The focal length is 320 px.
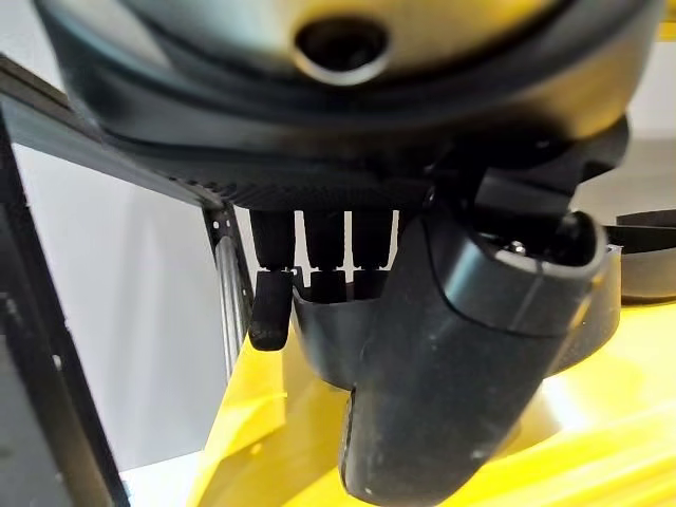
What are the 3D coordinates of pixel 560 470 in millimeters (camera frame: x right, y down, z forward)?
(83, 79, 122)

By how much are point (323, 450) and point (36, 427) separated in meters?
0.098

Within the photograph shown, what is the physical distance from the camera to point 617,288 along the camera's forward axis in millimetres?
117

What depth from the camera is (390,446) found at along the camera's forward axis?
8.4cm

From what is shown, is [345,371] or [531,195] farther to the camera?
[345,371]

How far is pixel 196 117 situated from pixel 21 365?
0.093m

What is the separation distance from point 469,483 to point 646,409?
8.7 centimetres

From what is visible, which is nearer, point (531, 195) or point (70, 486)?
point (531, 195)

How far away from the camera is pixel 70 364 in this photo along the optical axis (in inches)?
3.59

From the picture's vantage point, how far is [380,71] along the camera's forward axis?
0.151 feet

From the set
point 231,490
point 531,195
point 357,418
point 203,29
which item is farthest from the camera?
point 231,490

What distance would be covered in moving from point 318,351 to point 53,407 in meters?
0.078

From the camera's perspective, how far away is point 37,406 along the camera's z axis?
3.60 inches

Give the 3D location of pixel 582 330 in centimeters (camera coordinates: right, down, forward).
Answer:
(7.6, 2.0, 10.2)

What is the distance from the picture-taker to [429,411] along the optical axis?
0.077 meters

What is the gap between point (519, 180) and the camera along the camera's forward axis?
6.0 cm

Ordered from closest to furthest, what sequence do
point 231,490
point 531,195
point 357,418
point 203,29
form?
point 203,29 < point 531,195 < point 357,418 < point 231,490

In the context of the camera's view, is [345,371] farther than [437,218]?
Yes

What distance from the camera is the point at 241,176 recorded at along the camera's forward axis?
0.211ft

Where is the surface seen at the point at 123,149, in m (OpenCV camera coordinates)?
(-0.039, -0.021, 0.056)

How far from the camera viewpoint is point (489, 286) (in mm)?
62

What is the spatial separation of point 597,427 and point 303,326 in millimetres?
127

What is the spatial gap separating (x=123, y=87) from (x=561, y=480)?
17.4cm
